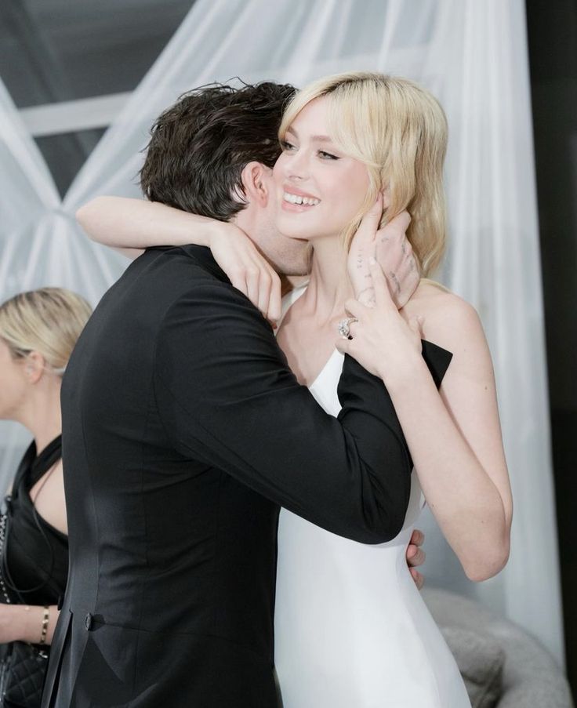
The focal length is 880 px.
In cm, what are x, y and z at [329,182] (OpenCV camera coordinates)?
(6, -26, 136)

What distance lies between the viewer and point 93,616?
45.0 inches

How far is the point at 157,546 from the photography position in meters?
1.12

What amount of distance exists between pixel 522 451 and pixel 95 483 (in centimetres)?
153

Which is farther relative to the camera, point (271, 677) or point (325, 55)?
point (325, 55)

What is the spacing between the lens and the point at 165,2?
2.86 m

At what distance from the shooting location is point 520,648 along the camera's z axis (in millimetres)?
2264

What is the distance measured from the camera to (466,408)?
1.23m

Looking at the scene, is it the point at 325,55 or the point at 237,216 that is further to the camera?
the point at 325,55

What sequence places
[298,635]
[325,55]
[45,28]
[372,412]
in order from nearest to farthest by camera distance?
[372,412] → [298,635] → [325,55] → [45,28]

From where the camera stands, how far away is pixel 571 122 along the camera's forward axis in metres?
2.62

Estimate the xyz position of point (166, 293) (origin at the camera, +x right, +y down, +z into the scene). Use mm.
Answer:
(-152, -75, 1093)

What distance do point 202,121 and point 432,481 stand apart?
693 millimetres

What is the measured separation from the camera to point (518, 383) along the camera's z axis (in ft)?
7.82

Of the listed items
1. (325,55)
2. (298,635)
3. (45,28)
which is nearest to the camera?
(298,635)

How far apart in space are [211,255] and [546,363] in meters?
1.68

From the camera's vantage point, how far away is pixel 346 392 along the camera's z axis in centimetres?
112

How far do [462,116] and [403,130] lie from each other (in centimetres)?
108

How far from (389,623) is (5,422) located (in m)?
1.79

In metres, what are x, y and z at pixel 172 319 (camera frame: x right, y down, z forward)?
(-0.14, -0.04, 1.06)

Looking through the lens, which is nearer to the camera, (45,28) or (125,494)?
(125,494)

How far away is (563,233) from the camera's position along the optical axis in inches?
103

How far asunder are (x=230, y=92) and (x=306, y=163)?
20 cm
